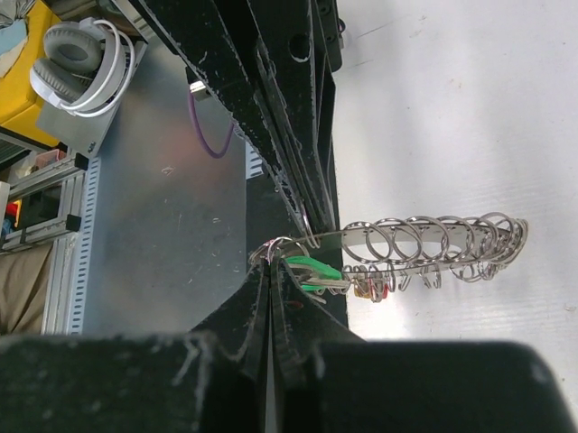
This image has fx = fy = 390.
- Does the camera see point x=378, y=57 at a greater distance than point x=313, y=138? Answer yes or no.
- Yes
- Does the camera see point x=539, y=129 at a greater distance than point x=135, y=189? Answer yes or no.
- No
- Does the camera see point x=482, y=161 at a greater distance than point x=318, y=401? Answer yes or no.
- Yes
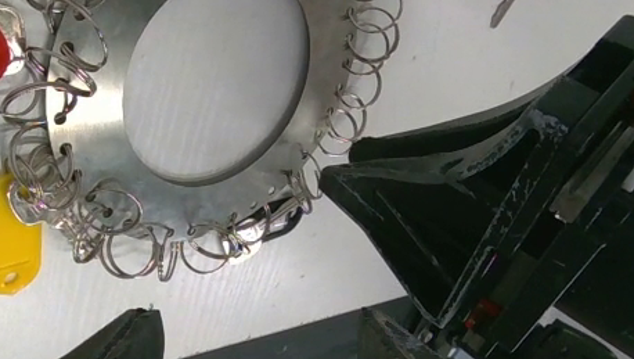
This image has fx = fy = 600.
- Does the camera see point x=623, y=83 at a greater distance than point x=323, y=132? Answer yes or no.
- No
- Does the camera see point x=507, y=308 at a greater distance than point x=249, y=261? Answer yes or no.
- No
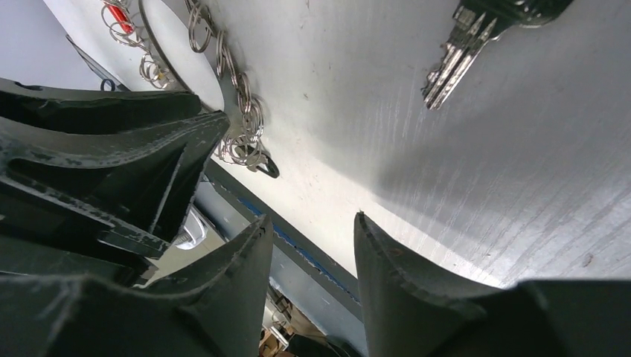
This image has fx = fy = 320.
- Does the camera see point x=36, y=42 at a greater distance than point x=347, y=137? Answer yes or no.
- Yes
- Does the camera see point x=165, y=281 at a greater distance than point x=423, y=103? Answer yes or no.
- No
